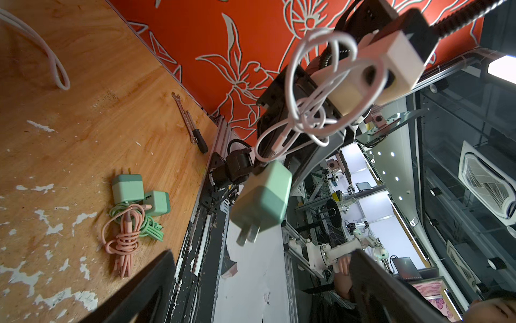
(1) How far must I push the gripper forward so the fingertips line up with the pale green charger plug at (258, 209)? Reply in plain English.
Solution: The approach depth from the fingertips to the pale green charger plug at (258, 209) is about 30 millimetres.
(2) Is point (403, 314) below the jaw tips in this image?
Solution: Yes.
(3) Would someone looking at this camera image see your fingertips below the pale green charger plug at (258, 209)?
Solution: Yes.
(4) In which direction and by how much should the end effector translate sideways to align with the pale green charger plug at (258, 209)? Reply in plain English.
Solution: I need to move sideways to line up with the pale green charger plug at (258, 209), and the move is 1 millimetre left.
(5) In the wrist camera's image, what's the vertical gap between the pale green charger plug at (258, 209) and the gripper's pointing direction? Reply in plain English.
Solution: The up/down offset of the pale green charger plug at (258, 209) from the tool axis, in the gripper's frame, is 5 millimetres up.
